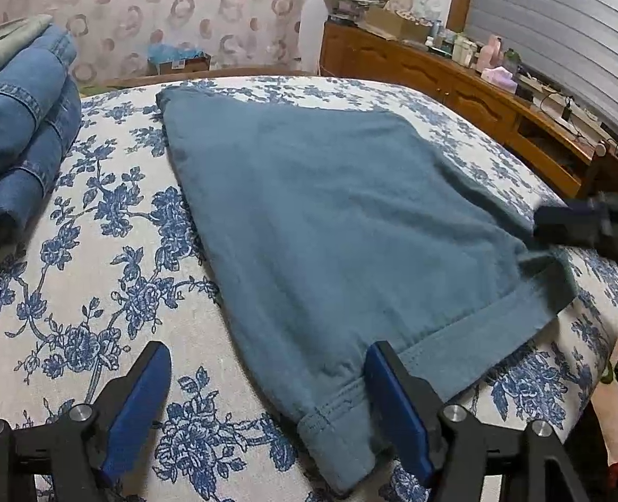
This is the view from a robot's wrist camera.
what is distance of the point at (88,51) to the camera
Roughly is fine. 131 centimetres
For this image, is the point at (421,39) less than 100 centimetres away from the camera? No
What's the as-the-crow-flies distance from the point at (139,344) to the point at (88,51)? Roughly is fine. 205 centimetres
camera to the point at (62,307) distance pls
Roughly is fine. 12 centimetres
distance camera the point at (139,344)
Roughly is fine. 12 centimetres
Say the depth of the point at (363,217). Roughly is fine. 19 centimetres
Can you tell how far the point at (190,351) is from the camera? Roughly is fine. 12 centimetres
